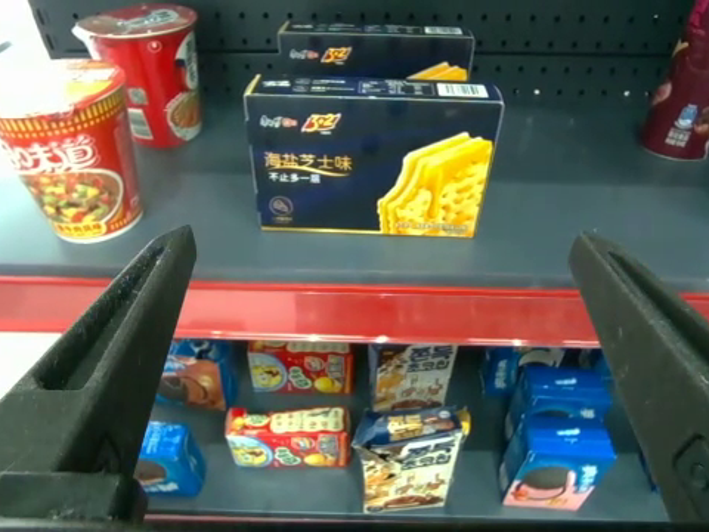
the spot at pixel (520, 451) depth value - 0.555 m
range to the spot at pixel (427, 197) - 0.325 m
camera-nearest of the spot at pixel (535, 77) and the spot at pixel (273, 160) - The spot at pixel (273, 160)
